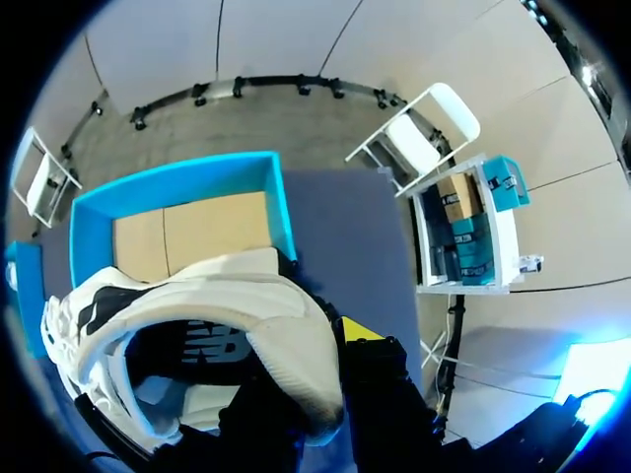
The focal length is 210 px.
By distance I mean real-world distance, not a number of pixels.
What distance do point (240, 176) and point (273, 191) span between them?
7.1cm

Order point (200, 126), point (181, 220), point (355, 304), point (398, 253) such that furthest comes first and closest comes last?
point (200, 126) > point (398, 253) > point (355, 304) > point (181, 220)

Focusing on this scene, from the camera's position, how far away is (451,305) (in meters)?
1.607

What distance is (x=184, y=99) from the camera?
39.52 inches

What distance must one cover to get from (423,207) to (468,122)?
734 millimetres

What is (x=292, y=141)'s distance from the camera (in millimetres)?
1285

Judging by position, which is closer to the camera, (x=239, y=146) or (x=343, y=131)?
(x=239, y=146)

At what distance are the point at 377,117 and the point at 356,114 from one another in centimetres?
22.7

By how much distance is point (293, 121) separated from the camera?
1309mm

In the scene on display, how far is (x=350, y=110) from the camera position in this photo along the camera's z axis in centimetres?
152.5

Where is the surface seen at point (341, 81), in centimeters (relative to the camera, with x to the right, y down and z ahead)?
(11.3, -144.5, 144.9)

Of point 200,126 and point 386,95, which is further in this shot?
point 386,95

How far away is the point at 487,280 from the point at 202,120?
2.183 m

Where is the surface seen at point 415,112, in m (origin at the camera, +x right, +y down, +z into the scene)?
(0.919, -1.378, 1.756)

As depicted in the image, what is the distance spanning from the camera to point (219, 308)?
0.072 metres

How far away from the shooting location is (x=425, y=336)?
1.457m

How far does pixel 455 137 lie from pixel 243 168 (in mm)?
2402

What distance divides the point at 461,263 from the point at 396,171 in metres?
0.900

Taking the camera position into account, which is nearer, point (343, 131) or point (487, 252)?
point (487, 252)

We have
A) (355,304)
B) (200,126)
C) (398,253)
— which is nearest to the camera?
(355,304)

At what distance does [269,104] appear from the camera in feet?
4.126

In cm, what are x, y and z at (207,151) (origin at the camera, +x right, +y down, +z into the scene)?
(-76.7, -57.6, 105.8)

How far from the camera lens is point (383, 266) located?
1.518ft
